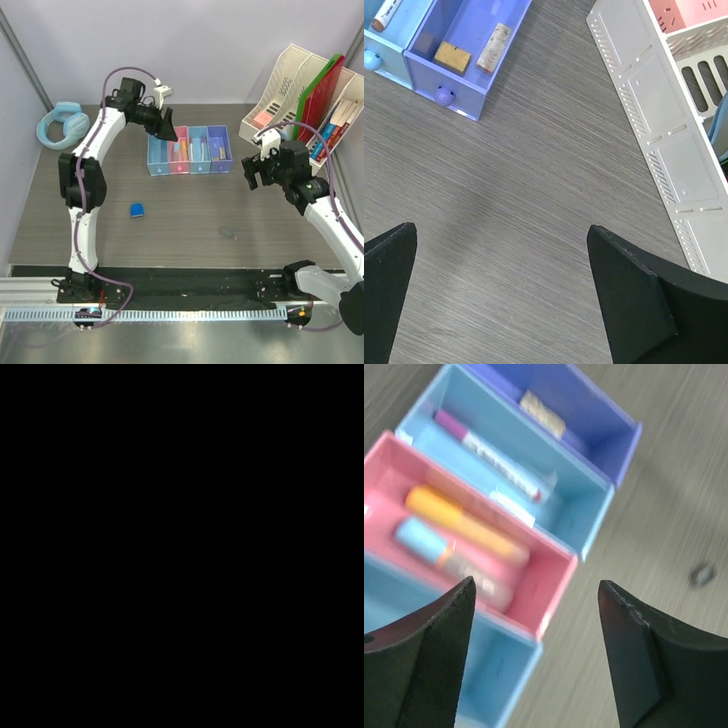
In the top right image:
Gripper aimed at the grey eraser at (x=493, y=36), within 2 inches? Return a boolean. True
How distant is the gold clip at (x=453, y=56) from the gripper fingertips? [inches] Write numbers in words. Nine inches
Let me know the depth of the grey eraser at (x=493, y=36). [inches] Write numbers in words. Thirteen inches
